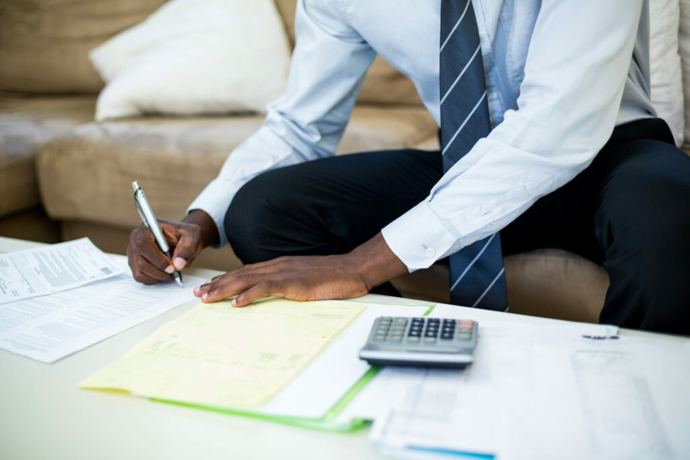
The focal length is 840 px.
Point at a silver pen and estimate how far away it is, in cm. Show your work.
Pixel: (152, 225)
Edge pixels: (133, 182), (182, 287)
Size in the image = sqrt((182 - 133)^2 + (287 - 182)^2) = 116 px
Actual size: about 15.2 cm
Depth = focal length * actual size / size in the image = 840 * 15.2 / 116 = 110.1 cm
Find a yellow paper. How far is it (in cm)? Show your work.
Pixel: (226, 352)
Edge pixels: (79, 385), (363, 309)
Size in the image = sqrt((363 - 79)^2 + (385 - 309)^2) = 294 px
Actual size: about 30.6 cm
Depth = focal length * actual size / size in the image = 840 * 30.6 / 294 = 87.4 cm
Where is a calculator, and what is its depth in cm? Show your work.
Pixel: (420, 341)
Edge pixels: (362, 347), (476, 341)
Size in the image = sqrt((476 - 362)^2 + (347 - 341)^2) = 114 px
Actual size: about 11.1 cm
Depth = focal length * actual size / size in the image = 840 * 11.1 / 114 = 81.8 cm
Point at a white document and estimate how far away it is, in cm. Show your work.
Pixel: (333, 368)
Edge pixels: (268, 413), (427, 306)
Size in the image = sqrt((427 - 268)^2 + (413 - 306)^2) = 192 px
Actual size: about 18.7 cm
Depth = focal length * actual size / size in the image = 840 * 18.7 / 192 = 81.8 cm
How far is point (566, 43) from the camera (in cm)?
95.7
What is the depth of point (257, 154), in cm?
133.2
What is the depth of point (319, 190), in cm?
121.5
